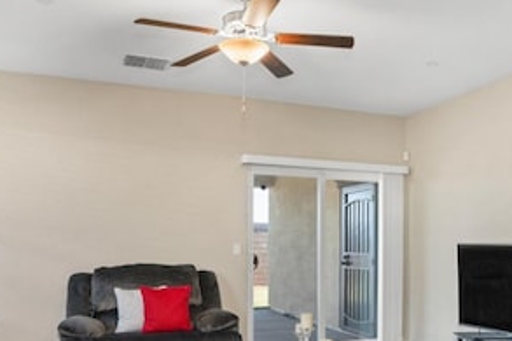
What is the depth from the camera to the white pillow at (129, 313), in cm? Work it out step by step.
Edge pixels: (129, 288), (130, 332)
Physical size across the line of sight ≈ 37.7 cm
Apparent size = √((130 − 129)² + (332 − 288)²) = 44 px
Focal length ≈ 540 px
Depth = focal length × physical size ÷ apparent size = 540 × 37.7 ÷ 44 = 462.7 cm
